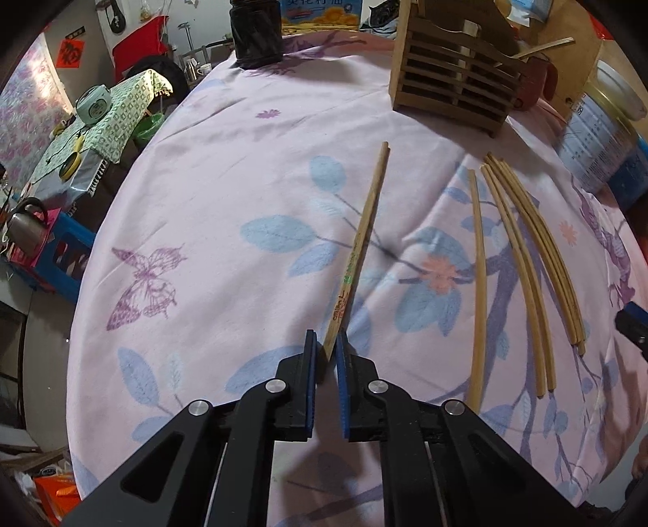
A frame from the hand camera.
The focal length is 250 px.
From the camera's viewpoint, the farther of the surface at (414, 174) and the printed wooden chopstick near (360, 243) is the surface at (414, 174).
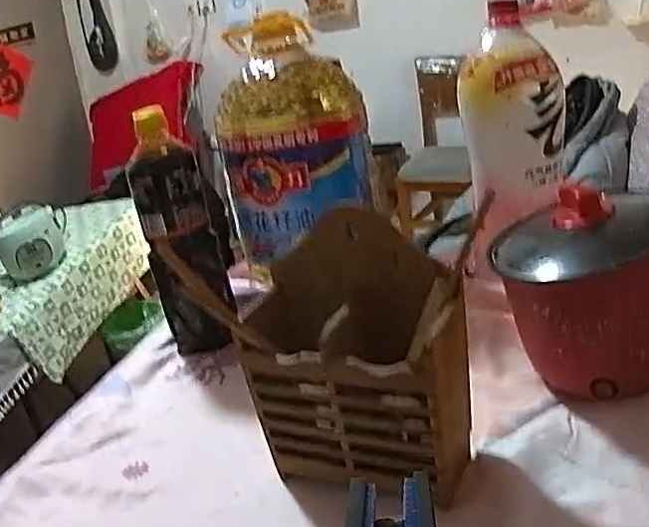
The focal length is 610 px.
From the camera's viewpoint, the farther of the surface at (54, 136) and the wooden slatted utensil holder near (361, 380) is the surface at (54, 136).
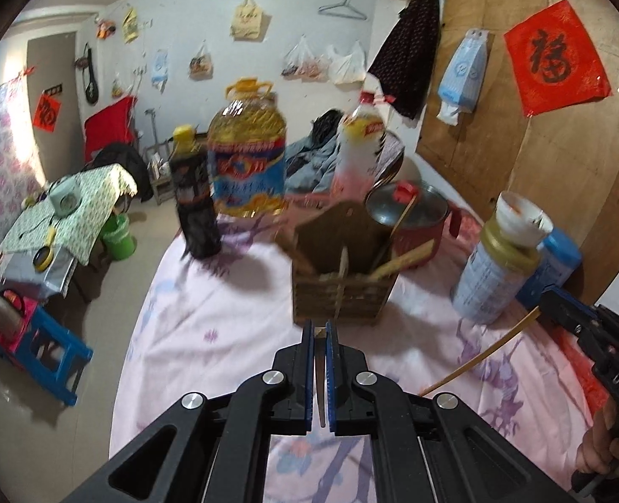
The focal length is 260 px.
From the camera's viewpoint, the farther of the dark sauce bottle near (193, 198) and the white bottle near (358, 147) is the white bottle.
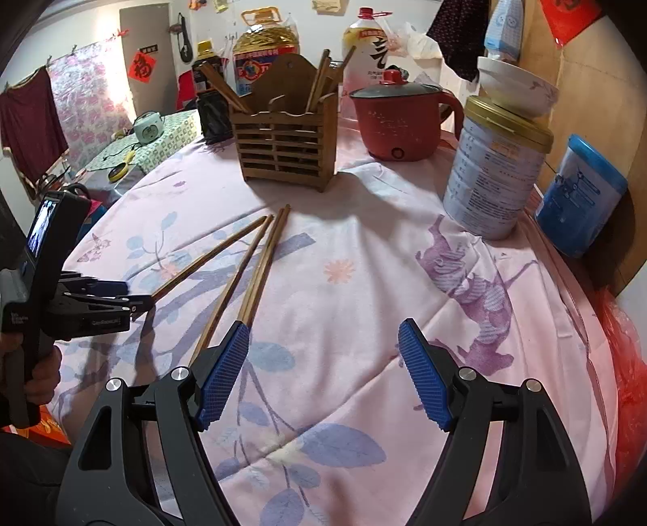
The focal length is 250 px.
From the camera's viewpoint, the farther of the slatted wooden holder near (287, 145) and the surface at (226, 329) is the slatted wooden holder near (287, 145).
